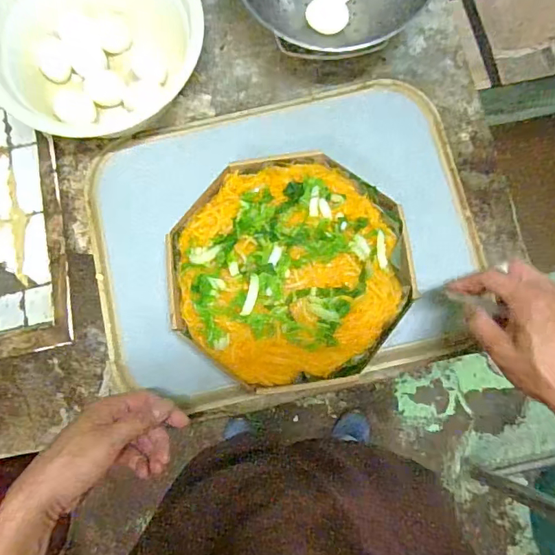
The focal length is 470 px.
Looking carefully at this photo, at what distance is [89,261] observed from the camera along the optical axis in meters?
0.567

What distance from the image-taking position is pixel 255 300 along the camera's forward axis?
0.498m

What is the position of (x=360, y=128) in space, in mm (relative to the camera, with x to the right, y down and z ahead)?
(104, -187, 597)

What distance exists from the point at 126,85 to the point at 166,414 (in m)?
0.414

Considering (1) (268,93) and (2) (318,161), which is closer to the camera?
(2) (318,161)

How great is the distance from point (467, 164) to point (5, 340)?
1.998 ft

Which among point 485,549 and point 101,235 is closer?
point 101,235

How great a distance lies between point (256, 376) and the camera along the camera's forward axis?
491 millimetres

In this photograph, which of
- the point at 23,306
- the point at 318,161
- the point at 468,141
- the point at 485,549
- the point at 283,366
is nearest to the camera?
the point at 283,366

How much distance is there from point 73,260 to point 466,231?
0.476 metres

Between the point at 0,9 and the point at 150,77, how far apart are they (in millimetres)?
172

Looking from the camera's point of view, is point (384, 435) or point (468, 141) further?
point (384, 435)

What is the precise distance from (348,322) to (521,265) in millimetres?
167

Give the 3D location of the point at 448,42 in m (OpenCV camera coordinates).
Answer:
(0.223, -0.306, 0.624)

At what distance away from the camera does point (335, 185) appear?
523mm

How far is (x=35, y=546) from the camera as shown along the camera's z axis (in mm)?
344

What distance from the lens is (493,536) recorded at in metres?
1.201

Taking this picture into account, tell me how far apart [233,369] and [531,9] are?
140.8 centimetres

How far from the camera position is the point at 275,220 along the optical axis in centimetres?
51.2

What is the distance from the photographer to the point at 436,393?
4.201 ft

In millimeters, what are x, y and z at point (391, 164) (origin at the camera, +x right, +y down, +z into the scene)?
(142, -141, 593)

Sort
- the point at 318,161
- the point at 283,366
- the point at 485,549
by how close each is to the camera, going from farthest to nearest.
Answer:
the point at 485,549 → the point at 318,161 → the point at 283,366

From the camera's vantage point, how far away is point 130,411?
0.419 m
